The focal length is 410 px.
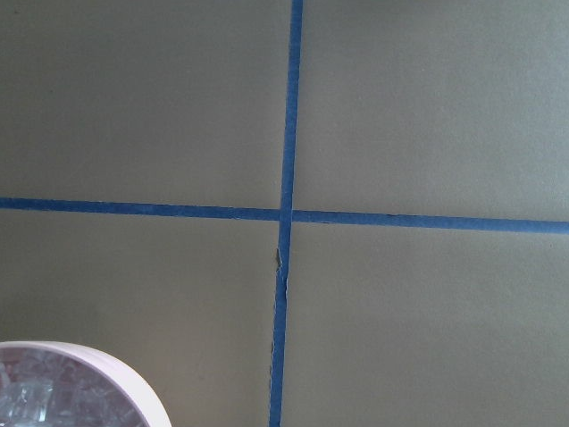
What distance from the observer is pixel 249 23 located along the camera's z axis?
373 millimetres

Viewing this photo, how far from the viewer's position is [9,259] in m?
0.364

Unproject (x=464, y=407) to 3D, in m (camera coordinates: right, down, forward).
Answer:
(0.147, 0.159, 0.336)

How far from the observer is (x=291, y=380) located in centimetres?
34.4

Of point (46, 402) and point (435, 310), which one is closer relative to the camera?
point (46, 402)

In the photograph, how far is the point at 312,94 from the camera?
1.194ft

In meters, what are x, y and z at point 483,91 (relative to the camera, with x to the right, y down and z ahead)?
(0.173, -0.106, 0.357)

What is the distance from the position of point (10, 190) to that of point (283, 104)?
0.839 ft

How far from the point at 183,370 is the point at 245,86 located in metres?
0.251

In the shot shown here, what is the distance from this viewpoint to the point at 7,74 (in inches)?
14.94

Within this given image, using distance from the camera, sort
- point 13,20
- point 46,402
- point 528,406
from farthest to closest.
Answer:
point 13,20
point 528,406
point 46,402

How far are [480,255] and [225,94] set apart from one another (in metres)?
0.259

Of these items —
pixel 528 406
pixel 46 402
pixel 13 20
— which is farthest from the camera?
pixel 13 20

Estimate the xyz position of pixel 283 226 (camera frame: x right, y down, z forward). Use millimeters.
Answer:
(-1, 11, 355)

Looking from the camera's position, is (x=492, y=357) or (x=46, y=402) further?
(x=492, y=357)

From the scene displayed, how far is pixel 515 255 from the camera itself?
34.4 cm

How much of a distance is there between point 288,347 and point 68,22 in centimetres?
35.6

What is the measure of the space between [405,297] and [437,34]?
232 mm

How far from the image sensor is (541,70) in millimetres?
357

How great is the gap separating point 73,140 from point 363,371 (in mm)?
322

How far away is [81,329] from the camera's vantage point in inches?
13.97

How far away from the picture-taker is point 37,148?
37.1 cm

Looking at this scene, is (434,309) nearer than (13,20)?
Yes
